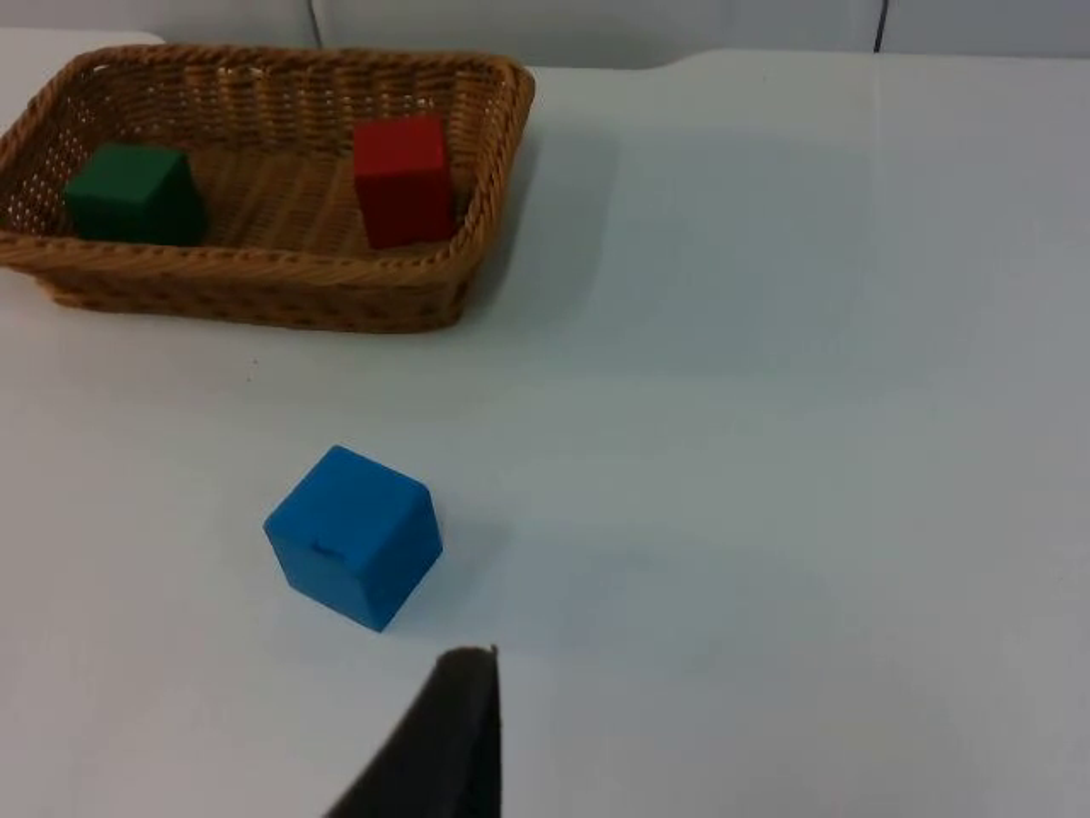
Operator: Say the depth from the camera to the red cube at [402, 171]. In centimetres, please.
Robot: 54.8
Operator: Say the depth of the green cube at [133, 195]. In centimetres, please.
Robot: 54.9
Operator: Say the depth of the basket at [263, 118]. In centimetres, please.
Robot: 64.5
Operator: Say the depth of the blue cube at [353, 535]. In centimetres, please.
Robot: 41.6
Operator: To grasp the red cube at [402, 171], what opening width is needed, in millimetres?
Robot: 50
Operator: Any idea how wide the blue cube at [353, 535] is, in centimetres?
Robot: 6.5
